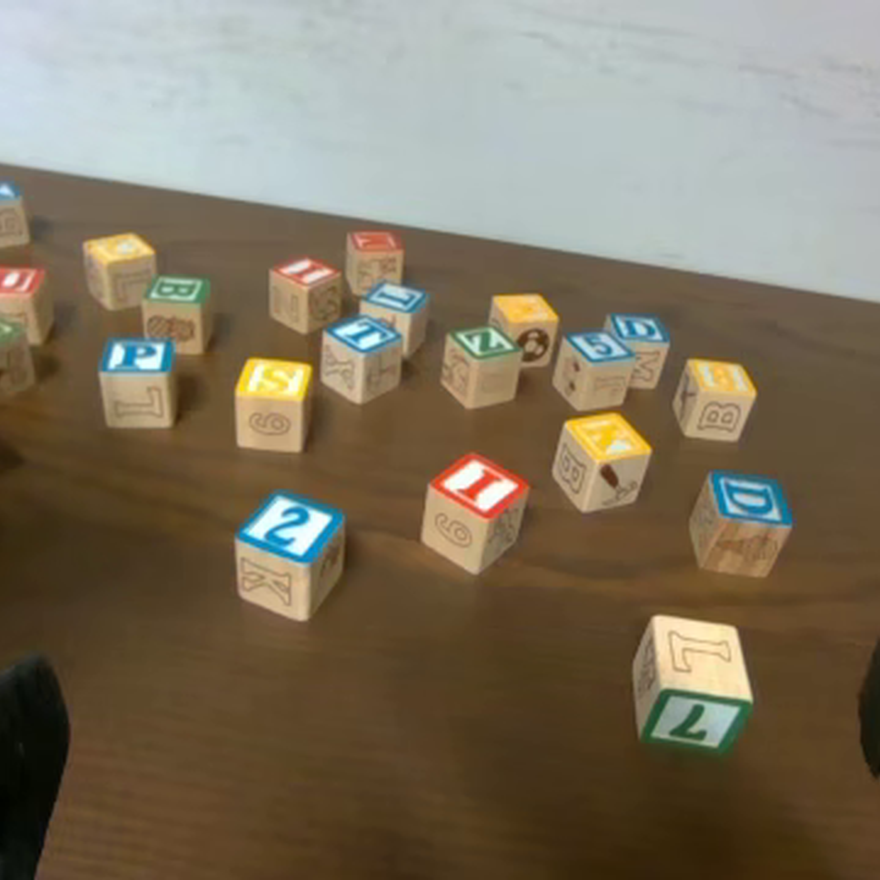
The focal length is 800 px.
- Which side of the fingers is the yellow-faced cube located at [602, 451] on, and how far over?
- For the yellow-faced cube located at [602, 451]: 6.1 centimetres right.
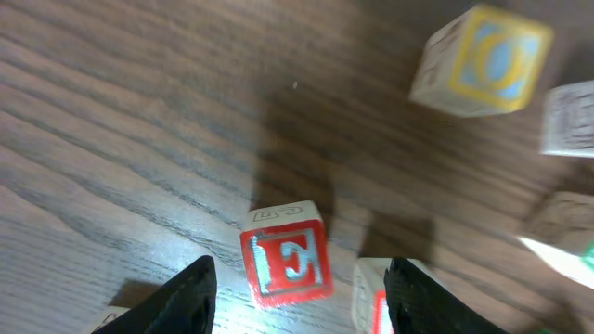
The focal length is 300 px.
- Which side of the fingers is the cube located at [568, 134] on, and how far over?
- For the cube located at [568, 134]: 11.4 centimetres right.
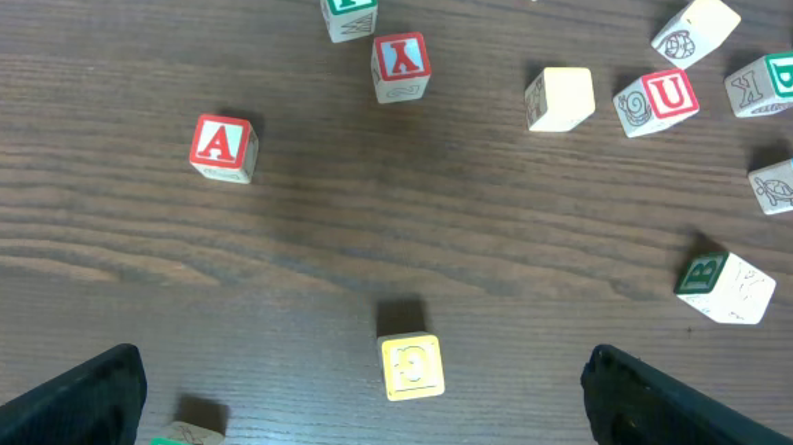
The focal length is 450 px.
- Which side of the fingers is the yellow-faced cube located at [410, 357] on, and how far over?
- For the yellow-faced cube located at [410, 357]: 2.6 centimetres right.
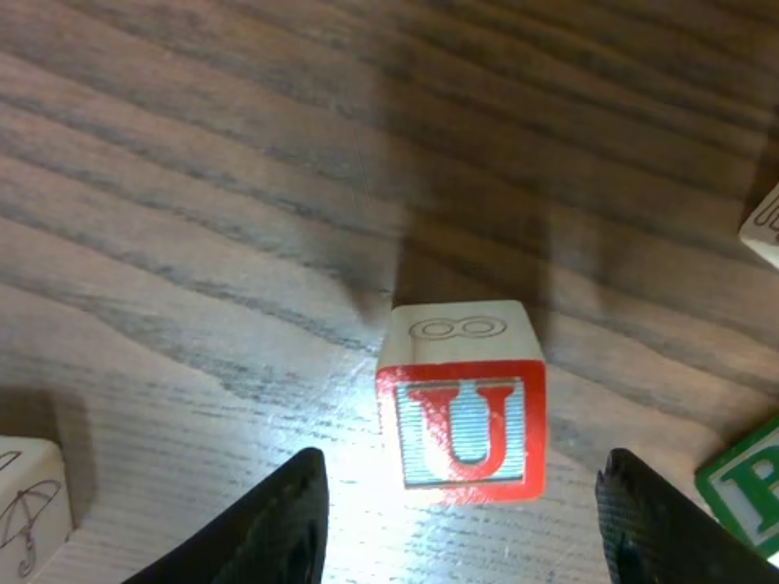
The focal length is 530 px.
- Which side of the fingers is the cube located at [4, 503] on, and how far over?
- For the cube located at [4, 503]: 9.7 centimetres left.
